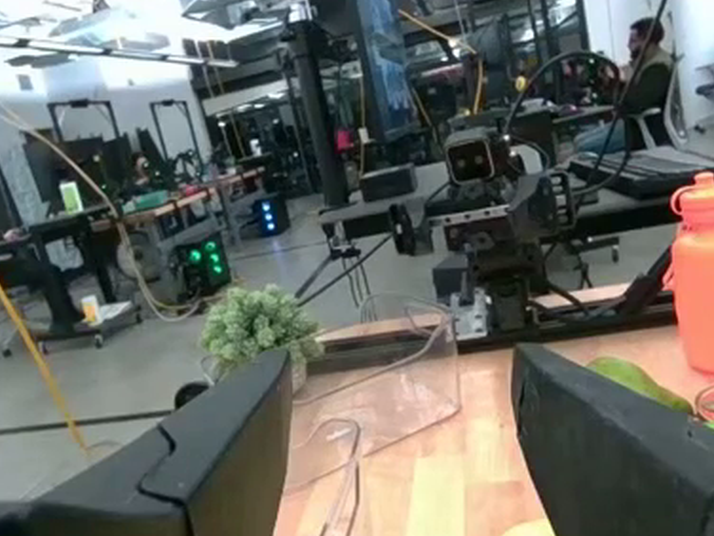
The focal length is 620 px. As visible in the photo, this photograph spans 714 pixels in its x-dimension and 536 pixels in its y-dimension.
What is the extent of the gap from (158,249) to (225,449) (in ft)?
16.065

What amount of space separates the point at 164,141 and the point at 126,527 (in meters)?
5.777

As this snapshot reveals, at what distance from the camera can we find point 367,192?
1.296 meters

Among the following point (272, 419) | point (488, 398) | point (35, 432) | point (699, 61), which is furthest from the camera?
point (699, 61)

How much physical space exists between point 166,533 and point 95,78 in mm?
5964

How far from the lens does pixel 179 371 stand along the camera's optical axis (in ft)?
11.380

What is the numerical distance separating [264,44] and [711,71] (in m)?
3.693

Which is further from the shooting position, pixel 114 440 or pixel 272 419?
pixel 114 440

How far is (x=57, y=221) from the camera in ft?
13.849

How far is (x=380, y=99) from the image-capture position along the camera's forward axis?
135.6cm

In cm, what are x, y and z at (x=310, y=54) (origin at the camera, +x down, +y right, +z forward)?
(-47.2, -10.3, 134.9)

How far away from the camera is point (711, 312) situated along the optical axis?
0.596 meters

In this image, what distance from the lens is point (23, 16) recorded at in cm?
457.8

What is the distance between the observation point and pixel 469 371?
0.735m

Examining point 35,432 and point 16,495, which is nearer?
point 16,495

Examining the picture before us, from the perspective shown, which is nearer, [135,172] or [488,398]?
[488,398]

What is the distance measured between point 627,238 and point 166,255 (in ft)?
13.370

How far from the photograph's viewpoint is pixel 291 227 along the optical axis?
18.369 ft

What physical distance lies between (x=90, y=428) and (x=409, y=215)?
2.845 metres

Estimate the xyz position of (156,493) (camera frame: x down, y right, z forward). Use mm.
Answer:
(22, -19, 59)

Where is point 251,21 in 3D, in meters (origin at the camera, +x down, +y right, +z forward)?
(-2.183, -0.937, 5.395)

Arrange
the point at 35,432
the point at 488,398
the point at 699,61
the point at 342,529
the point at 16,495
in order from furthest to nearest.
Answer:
1. the point at 699,61
2. the point at 35,432
3. the point at 16,495
4. the point at 488,398
5. the point at 342,529

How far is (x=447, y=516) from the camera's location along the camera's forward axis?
19.25 inches
